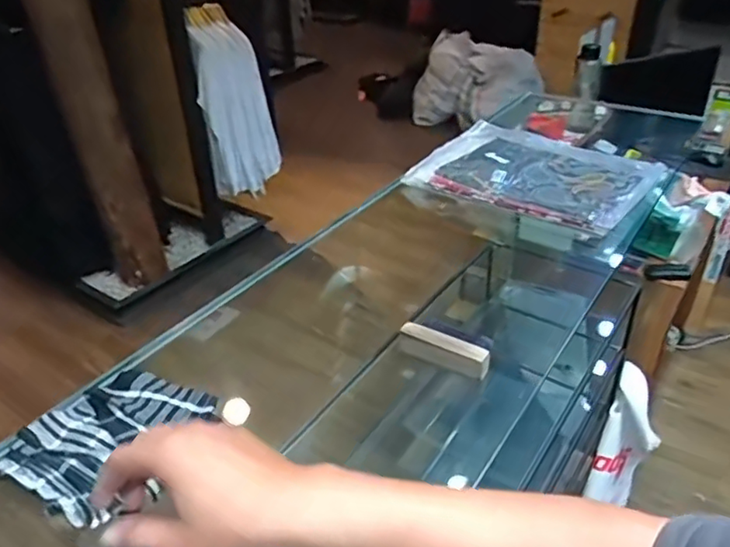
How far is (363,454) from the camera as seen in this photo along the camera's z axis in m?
1.685

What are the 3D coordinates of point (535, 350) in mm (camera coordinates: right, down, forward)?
(477, 216, 1662)

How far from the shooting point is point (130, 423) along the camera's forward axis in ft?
1.865

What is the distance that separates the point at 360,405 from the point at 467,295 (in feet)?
1.714

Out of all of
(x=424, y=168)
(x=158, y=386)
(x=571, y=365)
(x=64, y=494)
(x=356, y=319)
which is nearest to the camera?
(x=64, y=494)

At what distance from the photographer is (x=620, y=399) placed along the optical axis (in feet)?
4.747

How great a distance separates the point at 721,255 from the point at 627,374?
4.696 feet

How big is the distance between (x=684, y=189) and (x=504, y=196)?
84.5cm

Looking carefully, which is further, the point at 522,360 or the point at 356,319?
the point at 356,319

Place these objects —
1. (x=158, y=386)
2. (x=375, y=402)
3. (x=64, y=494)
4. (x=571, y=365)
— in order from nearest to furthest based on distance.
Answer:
(x=64, y=494) → (x=158, y=386) → (x=571, y=365) → (x=375, y=402)

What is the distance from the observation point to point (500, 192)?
945 millimetres

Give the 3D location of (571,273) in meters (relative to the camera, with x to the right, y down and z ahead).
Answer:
(0.533, 0.001, 1.538)

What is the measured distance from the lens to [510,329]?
1.652 metres

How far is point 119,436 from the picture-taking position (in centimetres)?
55.6

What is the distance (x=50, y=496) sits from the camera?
0.506 m

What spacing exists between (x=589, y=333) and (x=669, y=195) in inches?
16.10

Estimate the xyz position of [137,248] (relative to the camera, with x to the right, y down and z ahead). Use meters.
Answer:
(-1.070, -0.118, 2.789)

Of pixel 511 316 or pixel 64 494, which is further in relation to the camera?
pixel 511 316

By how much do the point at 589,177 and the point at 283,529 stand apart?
801 mm

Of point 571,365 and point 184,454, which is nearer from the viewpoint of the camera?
point 184,454

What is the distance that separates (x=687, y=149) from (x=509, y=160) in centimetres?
136.6

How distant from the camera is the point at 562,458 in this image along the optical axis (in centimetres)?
178.8

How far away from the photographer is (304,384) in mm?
2626
